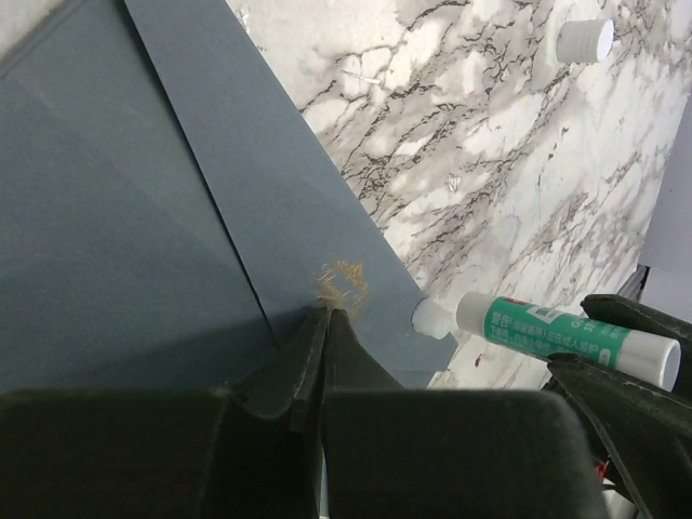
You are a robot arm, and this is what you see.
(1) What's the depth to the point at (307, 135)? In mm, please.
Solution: 122 mm
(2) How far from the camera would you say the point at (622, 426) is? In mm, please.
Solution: 141 mm
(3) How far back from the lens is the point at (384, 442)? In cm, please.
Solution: 3.2 cm
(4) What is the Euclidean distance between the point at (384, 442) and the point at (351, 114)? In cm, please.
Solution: 12.1 cm
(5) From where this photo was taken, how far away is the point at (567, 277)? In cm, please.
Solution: 37.5 cm
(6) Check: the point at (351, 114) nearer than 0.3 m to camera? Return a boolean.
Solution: true
